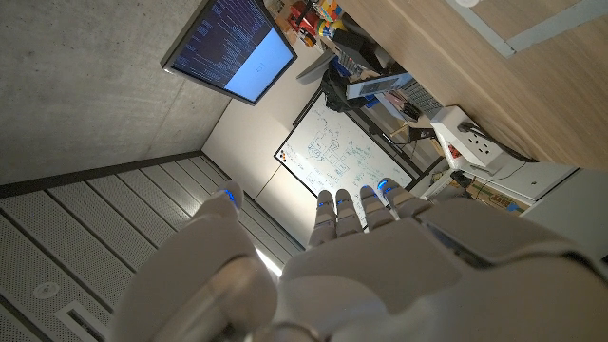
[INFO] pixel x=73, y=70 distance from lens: 103.3 cm.
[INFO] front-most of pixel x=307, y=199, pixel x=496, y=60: Pixel x=496, y=60.
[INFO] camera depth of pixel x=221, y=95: 221.2 cm.
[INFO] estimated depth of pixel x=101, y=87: 118.9 cm.
